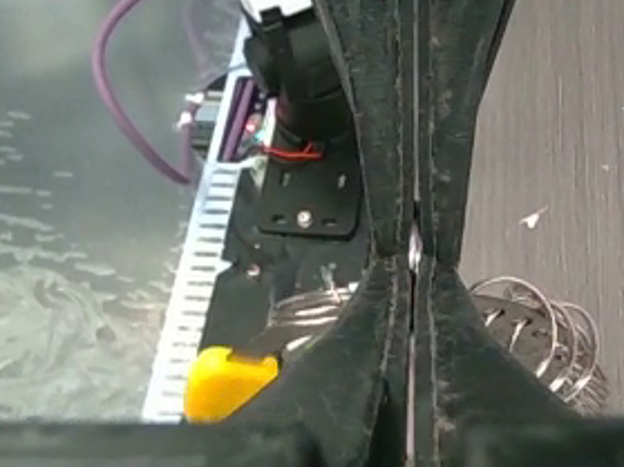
What distance separates the point at (437, 188) from the camera? (in centimeters) 13.8
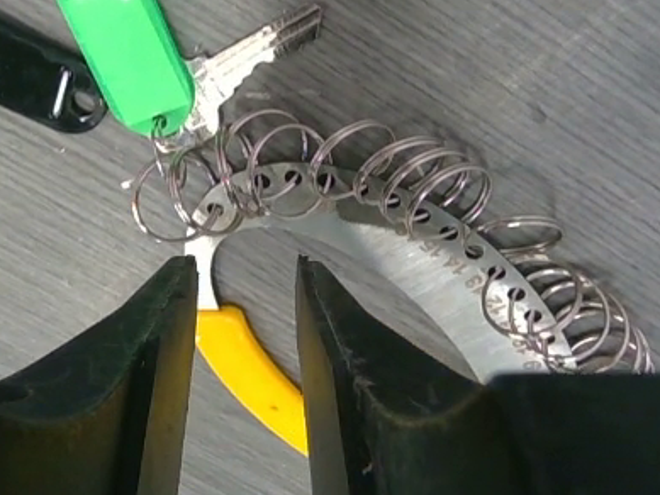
What distance separates the point at (402, 185) from the camera? (in centimeters) 16.2
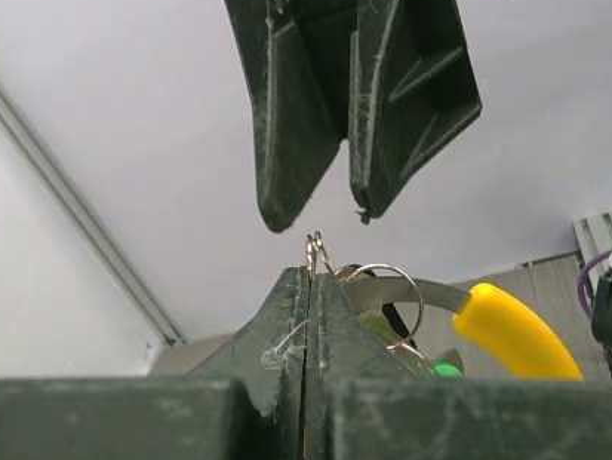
What distance separates the point at (553, 236) from the camera? (in centimeters) 83.0
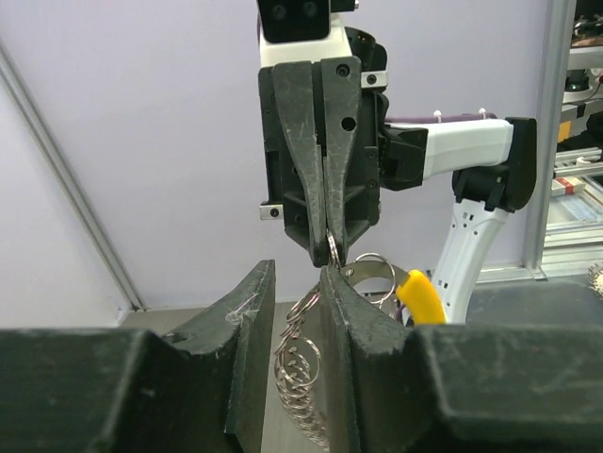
What distance separates the point at (556, 98) from the camera? (in centimeters) 64.7
